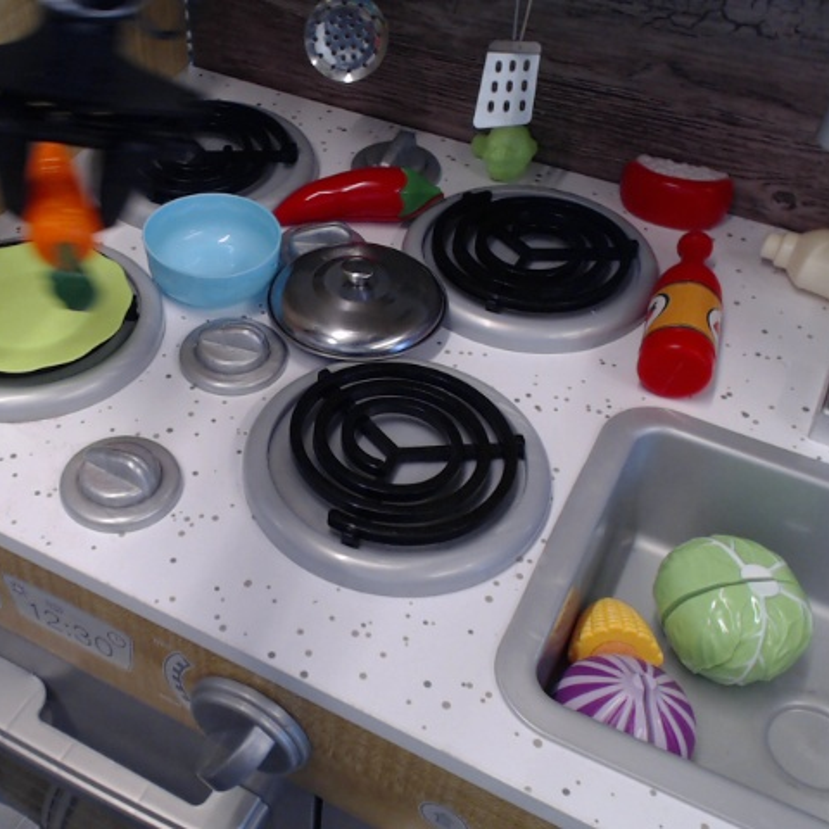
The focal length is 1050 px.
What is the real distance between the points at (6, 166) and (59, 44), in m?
0.061
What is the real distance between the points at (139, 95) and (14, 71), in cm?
4.7
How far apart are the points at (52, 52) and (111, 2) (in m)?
0.032
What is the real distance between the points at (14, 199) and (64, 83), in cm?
6.3
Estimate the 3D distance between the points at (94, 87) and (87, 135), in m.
0.030
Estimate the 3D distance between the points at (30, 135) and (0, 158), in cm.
1.5
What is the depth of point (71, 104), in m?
0.395
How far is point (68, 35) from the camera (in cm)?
37.1
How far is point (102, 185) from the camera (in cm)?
44.0
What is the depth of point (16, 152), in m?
0.410
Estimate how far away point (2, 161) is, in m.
0.413
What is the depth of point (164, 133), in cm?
42.6
